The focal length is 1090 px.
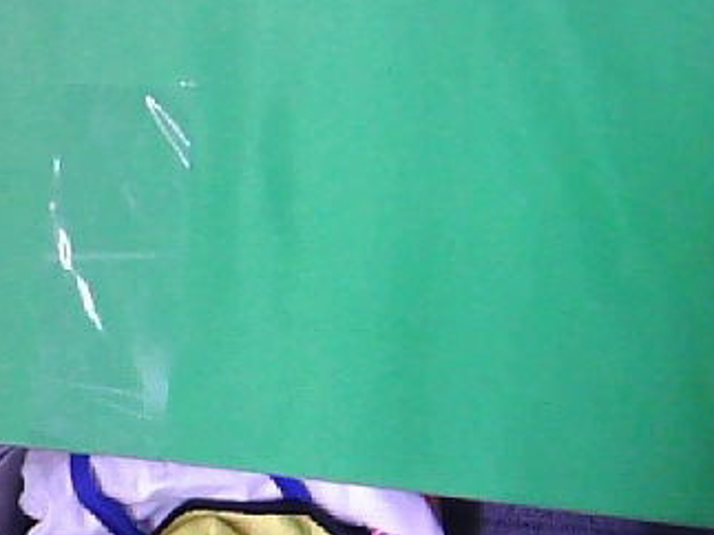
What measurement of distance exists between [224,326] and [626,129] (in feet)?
0.49

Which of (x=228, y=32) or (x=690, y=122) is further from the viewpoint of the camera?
(x=228, y=32)

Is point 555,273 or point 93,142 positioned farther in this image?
point 93,142

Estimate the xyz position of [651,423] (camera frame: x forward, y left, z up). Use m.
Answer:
(0.348, -0.094, -0.050)

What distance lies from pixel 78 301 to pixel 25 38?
3.74 inches

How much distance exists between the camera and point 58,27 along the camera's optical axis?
0.39 meters

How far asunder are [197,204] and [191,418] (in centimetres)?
7.2

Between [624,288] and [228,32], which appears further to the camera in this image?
[228,32]

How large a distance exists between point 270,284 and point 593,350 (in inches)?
4.31

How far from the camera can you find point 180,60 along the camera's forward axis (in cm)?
37.9

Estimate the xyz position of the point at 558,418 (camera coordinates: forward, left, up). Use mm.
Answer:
(353, -65, -49)

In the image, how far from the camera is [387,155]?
0.37 m

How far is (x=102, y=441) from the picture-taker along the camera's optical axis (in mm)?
379

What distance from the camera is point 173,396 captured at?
37.5 cm

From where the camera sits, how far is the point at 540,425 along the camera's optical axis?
35.4cm

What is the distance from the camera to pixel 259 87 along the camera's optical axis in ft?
1.23

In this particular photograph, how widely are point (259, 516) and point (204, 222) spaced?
13.5cm

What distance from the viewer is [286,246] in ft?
1.22

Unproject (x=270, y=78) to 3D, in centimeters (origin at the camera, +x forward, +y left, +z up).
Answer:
(37.3, 3.0, 6.5)

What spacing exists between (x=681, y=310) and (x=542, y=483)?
71mm

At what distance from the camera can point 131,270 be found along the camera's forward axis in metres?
0.38
